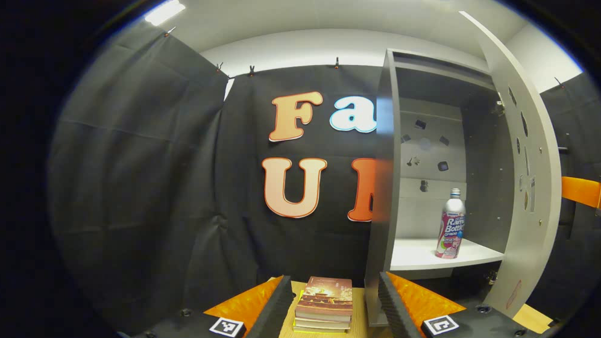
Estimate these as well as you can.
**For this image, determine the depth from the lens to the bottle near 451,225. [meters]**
0.332

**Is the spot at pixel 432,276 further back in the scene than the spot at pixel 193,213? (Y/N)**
N

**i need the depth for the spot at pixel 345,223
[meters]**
0.819

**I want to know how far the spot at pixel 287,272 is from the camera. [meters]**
0.849

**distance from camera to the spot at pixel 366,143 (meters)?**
0.851

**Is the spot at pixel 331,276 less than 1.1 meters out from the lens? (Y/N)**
Y

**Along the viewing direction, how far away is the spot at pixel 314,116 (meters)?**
0.940

